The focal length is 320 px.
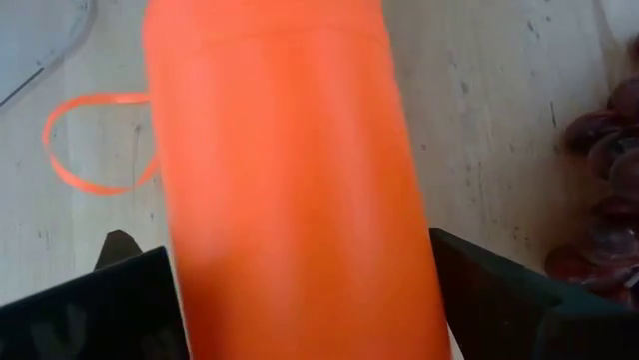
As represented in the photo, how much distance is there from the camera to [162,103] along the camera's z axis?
7.9 centimetres

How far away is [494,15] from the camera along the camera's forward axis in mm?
135

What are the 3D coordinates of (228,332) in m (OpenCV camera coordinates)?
(-0.019, 0.030, 0.065)

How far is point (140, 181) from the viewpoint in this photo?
0.145m

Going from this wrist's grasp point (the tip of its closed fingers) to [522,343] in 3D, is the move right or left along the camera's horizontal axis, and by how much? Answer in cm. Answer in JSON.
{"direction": "right", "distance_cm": 2.9}

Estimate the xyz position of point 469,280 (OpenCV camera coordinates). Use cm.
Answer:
(3.7, 2.4, 8.0)

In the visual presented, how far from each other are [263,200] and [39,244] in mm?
143

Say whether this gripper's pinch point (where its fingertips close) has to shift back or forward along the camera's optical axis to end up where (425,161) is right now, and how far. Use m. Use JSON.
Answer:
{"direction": "forward", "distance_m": 0.025}

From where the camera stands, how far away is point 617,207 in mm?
113

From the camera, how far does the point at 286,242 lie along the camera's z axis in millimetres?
68

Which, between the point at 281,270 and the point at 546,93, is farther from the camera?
the point at 546,93

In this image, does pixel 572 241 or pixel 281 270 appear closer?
pixel 281 270

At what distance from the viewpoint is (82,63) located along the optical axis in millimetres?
151

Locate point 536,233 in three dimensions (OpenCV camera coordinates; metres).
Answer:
(0.086, 0.020, 0.129)

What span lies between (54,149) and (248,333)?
0.478 ft

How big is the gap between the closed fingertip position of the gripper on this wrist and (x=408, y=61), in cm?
8.1

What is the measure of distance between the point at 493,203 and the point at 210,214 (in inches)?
4.39

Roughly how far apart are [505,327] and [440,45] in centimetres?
11.3

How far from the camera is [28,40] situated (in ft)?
0.507

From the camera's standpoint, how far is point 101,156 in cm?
14.7

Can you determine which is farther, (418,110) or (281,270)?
(418,110)

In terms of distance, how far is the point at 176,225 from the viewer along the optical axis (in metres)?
0.077

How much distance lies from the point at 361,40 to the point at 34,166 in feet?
0.534

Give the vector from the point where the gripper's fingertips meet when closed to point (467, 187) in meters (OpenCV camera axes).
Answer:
(0.050, -0.017, 0.023)

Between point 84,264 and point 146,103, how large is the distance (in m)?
0.078
